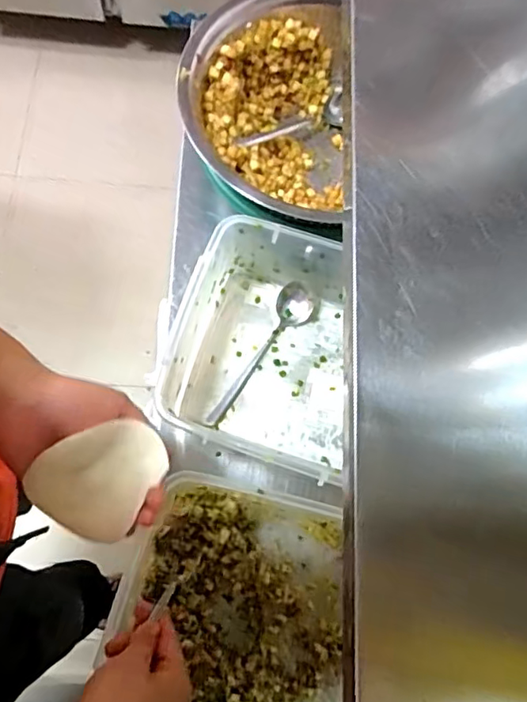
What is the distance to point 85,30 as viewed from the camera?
1.595 m

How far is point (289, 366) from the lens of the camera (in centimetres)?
64.7

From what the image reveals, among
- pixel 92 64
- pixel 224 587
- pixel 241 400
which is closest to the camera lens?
pixel 224 587

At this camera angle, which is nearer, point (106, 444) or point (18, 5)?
point (106, 444)

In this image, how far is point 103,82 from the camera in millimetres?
1691

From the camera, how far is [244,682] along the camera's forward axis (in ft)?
1.756

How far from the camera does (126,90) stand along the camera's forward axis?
1.704m

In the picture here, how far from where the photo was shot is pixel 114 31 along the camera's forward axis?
1564 mm

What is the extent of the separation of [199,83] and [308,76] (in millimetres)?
171

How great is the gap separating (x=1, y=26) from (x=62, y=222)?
64.9cm

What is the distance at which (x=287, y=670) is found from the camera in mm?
550

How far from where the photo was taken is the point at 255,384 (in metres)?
0.641

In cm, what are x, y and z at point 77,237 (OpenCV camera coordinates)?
(-51.8, -31.7, 153.7)

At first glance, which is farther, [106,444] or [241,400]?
[241,400]

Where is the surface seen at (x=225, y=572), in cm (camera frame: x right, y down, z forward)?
(-4.0, 22.9, 56.8)

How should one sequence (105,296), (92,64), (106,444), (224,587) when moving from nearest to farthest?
(106,444), (224,587), (105,296), (92,64)

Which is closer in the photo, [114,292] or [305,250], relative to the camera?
[305,250]

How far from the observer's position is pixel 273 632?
21.87 inches

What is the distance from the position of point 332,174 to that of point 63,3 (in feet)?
4.091

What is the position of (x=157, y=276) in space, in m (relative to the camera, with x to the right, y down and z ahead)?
(-0.293, -0.207, 1.529)

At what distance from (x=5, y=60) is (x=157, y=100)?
49.3 cm

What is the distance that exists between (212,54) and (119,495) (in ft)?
1.592

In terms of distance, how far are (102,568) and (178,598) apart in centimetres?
78.5
